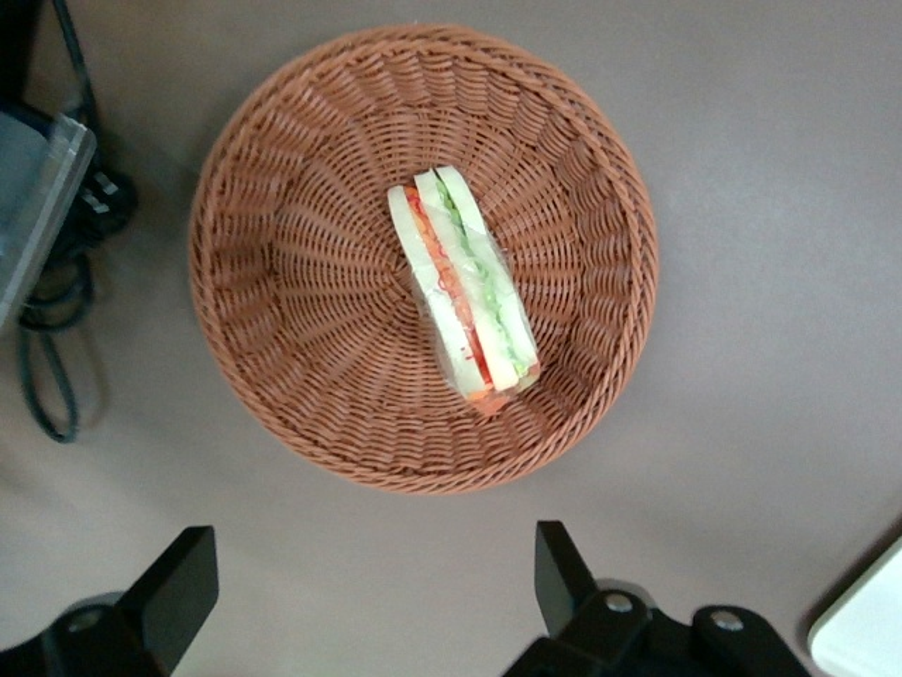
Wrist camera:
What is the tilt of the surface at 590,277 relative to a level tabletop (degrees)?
60
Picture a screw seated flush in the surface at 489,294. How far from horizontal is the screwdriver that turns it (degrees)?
54
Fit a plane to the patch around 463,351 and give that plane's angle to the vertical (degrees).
76
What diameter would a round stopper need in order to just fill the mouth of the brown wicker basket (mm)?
271
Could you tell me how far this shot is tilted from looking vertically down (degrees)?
17
